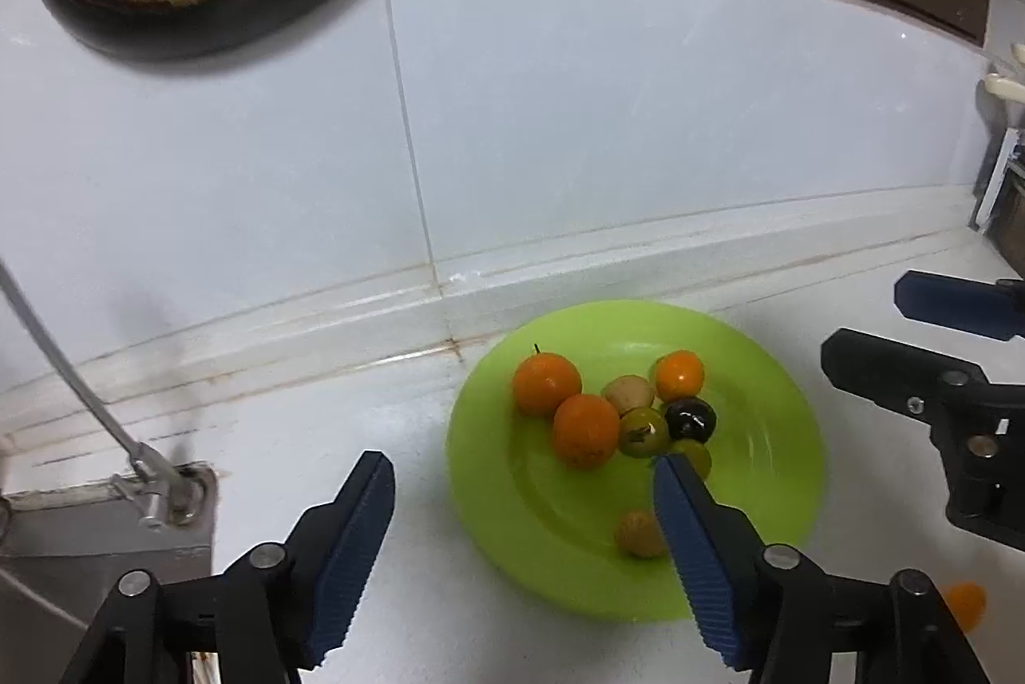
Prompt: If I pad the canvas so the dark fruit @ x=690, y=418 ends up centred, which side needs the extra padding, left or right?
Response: Right.

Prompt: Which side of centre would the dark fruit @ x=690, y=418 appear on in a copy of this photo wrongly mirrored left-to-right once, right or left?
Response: Left.

